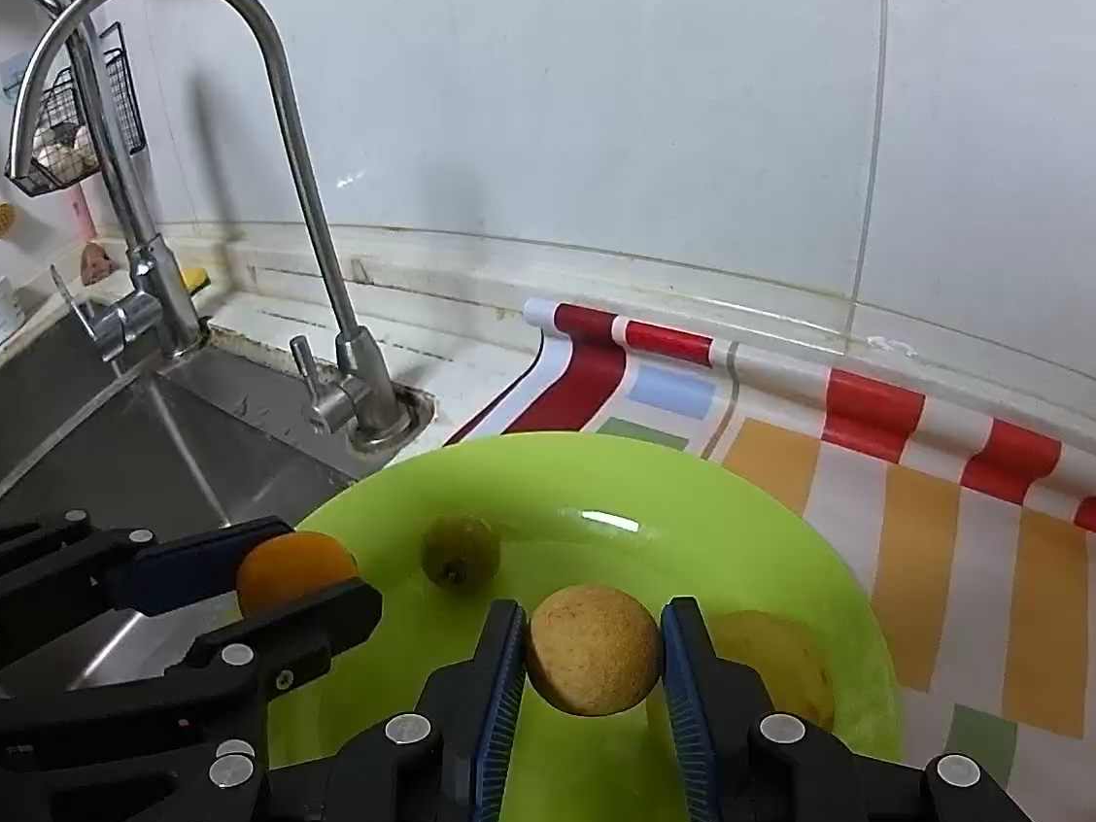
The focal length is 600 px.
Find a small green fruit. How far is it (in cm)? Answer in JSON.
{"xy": [461, 550], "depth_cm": 19.1}
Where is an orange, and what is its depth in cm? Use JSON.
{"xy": [293, 565], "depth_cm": 14.2}
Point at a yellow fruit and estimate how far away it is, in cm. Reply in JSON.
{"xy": [779, 662], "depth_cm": 13.3}
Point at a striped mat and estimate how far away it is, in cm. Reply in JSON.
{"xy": [1071, 584], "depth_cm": 18.7}
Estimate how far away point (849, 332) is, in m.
0.247
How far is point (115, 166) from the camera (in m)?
0.306
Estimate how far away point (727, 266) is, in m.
0.260
